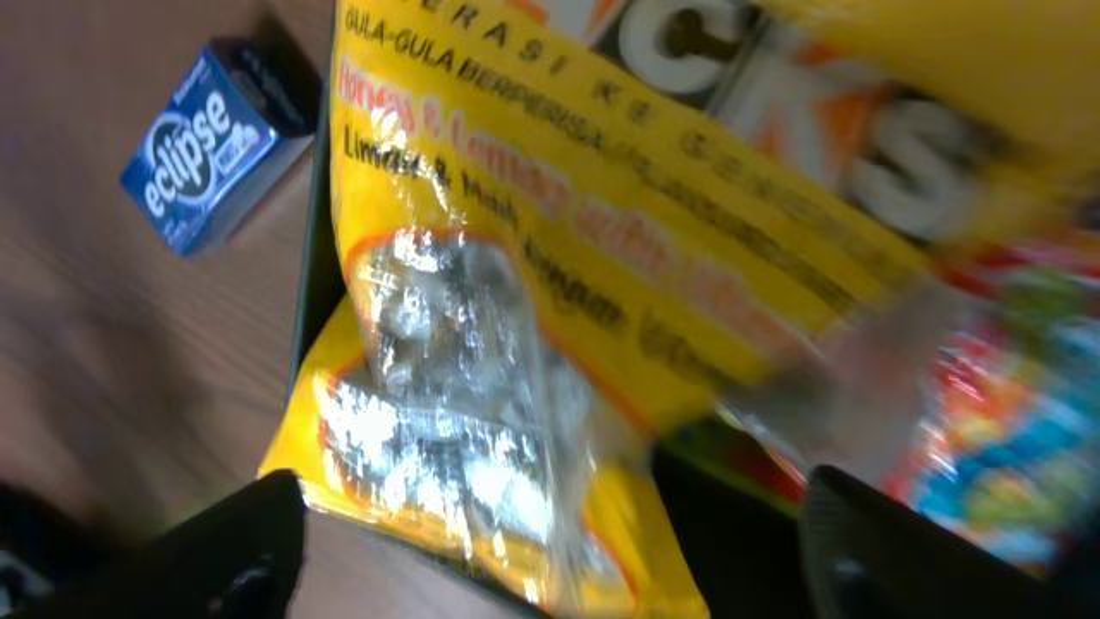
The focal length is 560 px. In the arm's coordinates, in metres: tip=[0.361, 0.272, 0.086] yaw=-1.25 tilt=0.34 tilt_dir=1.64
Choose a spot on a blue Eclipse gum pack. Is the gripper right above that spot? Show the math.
Blue Eclipse gum pack: pixel (227, 138)
Going straight down, the gripper lands at: (640, 324)
Offset right in the picture ≈ -0.132 m
Offset up in the picture ≈ 0.056 m
Picture right, in the arm's axes = (cos(yaw), sin(yaw)) = (cos(-1.25), sin(-1.25)) = (0.315, -0.949)
Picture up, in the arm's axes = (-sin(yaw), cos(yaw)) = (0.949, 0.315)
Move = offset right * picture right + offset up * picture up = -0.132 * (0.315, -0.949) + 0.056 * (0.949, 0.315) = (0.012, 0.143) m
New position = tip + move = (0.361, 0.272) + (0.012, 0.143) = (0.373, 0.415) m
Distance to move = sqrt(0.012^2 + 0.143^2) = 0.144 m
Lined up (within 0.02 m)? 0.144 >= 0.02, so no
